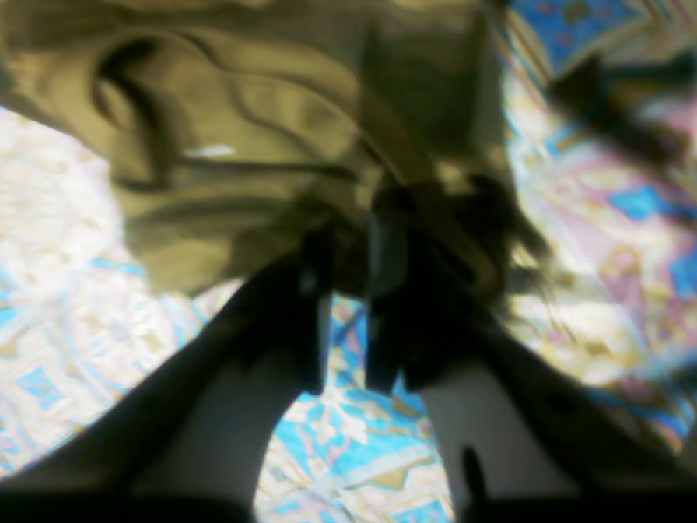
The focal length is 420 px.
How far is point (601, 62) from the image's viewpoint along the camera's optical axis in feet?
0.487

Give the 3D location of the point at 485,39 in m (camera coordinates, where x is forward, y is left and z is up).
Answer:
(0.158, -0.051, 0.083)

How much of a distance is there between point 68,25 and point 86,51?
0.015 m

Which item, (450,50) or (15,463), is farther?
(15,463)

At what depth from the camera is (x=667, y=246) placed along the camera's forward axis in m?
0.156

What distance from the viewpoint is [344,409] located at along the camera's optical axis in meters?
0.218

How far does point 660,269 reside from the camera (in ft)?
0.522

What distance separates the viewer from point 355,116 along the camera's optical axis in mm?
169

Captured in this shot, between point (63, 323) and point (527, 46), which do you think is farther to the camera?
point (63, 323)

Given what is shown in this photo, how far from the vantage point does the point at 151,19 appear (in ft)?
0.594

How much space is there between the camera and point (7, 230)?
0.262 metres

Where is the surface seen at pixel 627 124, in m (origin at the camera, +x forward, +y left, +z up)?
(0.151, -0.102, 0.050)

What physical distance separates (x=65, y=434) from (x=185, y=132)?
24.0 centimetres

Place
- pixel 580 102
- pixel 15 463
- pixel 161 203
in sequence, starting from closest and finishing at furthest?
pixel 580 102
pixel 161 203
pixel 15 463

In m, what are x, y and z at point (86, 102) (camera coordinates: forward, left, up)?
(0.191, 0.115, 0.070)

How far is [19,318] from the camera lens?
0.920 feet

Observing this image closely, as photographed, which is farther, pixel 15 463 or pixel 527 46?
pixel 15 463

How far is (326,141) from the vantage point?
0.176 m

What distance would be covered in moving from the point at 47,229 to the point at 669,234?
311mm

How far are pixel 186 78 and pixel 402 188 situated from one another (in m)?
0.104

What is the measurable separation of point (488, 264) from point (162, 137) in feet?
0.506

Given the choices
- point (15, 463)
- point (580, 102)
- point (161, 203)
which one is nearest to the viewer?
point (580, 102)

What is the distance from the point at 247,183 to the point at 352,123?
0.056 m
